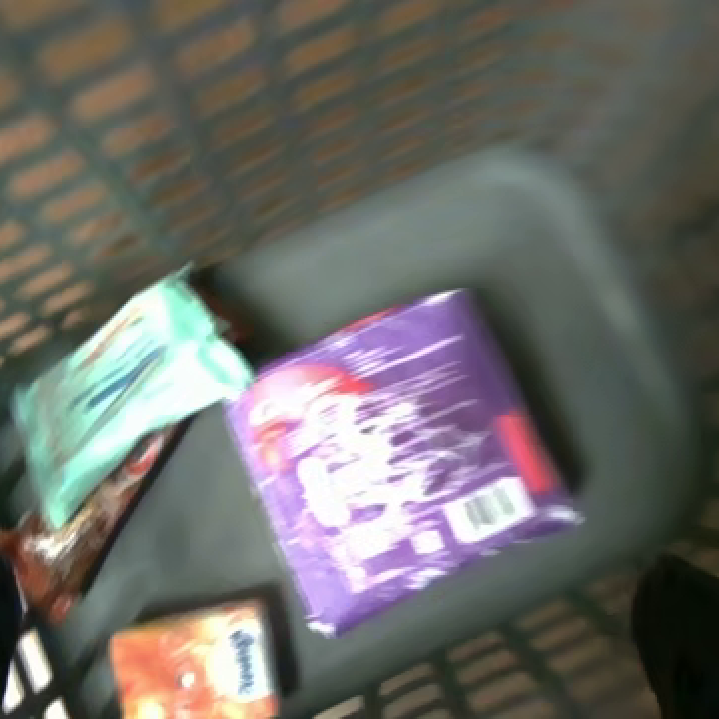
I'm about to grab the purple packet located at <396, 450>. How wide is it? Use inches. About 4.9 inches across.
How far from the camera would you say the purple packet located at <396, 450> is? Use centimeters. The purple packet located at <396, 450> sits about 28.8 centimeters away.
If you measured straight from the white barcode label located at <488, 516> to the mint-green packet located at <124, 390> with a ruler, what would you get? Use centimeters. Estimated: 17.3 centimeters.
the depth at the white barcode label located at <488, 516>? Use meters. It's 0.282 meters away.
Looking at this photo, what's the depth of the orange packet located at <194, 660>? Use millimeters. It's about 307 millimeters away.
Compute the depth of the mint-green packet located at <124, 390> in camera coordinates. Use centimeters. That's 30.1 centimeters.
